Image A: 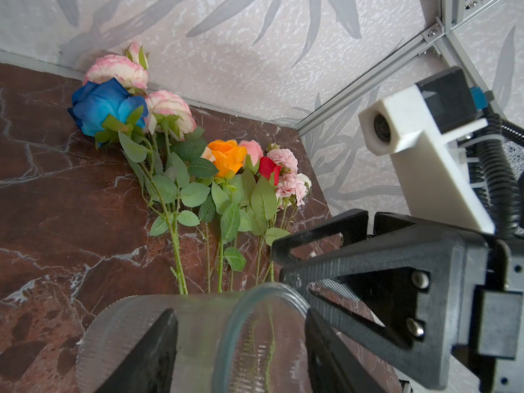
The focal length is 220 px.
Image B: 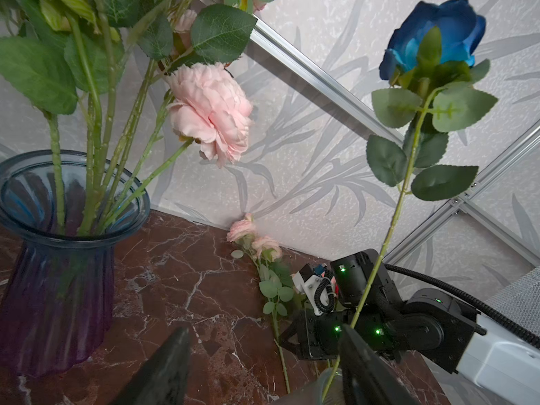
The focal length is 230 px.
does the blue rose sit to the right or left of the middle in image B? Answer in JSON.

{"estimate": "right"}

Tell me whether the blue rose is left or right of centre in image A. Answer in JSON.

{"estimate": "left"}

